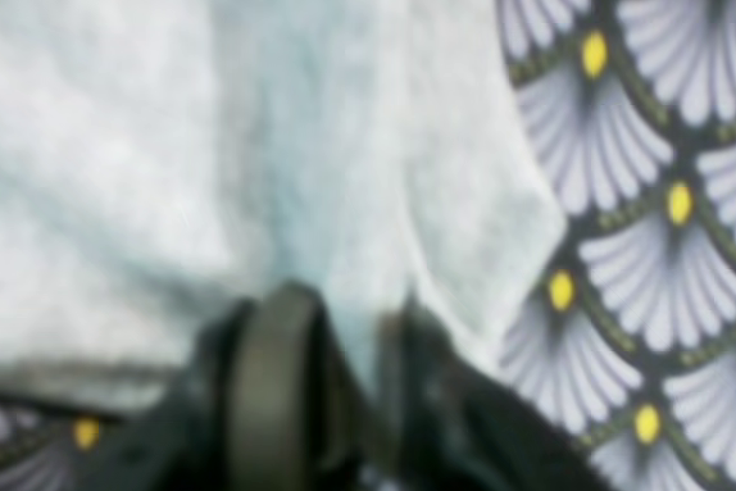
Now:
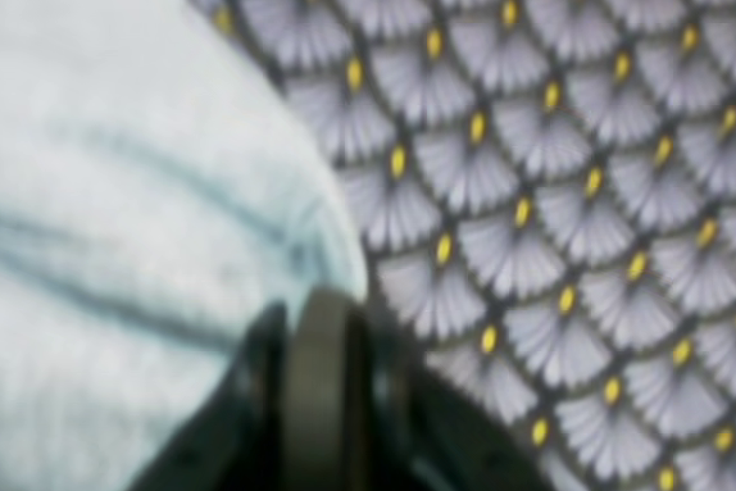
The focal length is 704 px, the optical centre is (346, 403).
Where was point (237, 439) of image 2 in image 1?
on the gripper
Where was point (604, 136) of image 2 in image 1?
out of view
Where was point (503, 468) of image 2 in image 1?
on the gripper
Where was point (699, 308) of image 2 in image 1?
out of view
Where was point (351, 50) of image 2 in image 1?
out of view
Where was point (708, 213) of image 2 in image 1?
out of view
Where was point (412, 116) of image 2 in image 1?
out of view
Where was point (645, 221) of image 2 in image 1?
out of view
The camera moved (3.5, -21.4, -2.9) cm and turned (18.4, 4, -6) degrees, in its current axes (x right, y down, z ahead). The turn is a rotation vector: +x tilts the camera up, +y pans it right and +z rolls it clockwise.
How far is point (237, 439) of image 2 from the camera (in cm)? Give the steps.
Match in image 1: it moves with the camera, so can't triangulate
Estimated depth ≈ 8.8 cm
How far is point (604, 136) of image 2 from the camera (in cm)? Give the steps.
Match in image 1: out of view, so can't triangulate
Estimated depth ≈ 20.9 cm
